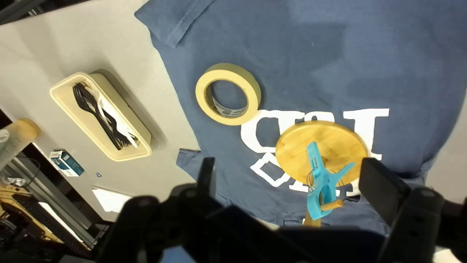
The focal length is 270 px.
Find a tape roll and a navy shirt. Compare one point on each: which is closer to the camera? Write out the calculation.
Tape roll: at (224, 71), depth ~ 42.9 cm
Navy shirt: at (355, 63), depth ~ 37.8 cm
Depths: 37.8 < 42.9
Closer to the camera: navy shirt
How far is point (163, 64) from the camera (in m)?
0.493
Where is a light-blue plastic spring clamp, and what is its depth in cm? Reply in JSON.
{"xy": [326, 179], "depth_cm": 43.1}
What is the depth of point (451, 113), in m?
0.382
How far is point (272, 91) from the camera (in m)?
0.452
